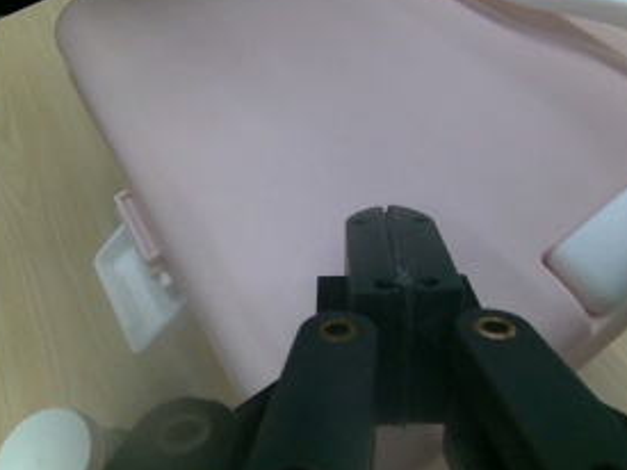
Prompt: Estimate the camera's range to the spot at pixel 577,206. Give it in centimeters. Reply in plain English.
Response: The depth of the spot at pixel 577,206 is 11.0 centimetres.

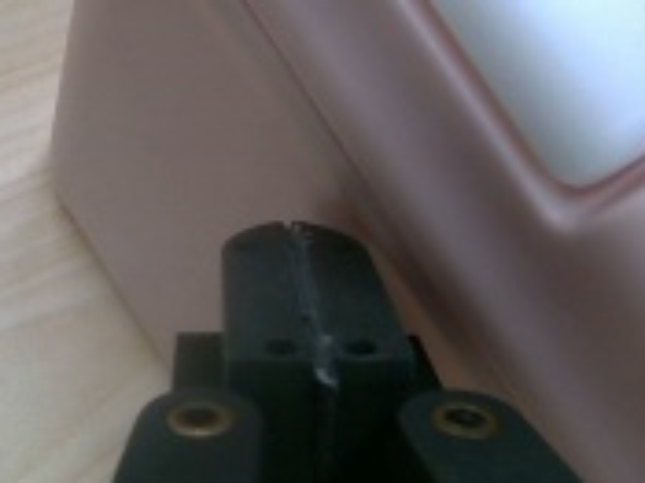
Prompt: Estimate the camera's range to the spot at pixel 27,311. Give it in centimeters. Reply in plain English.
Response: The depth of the spot at pixel 27,311 is 19.2 centimetres.

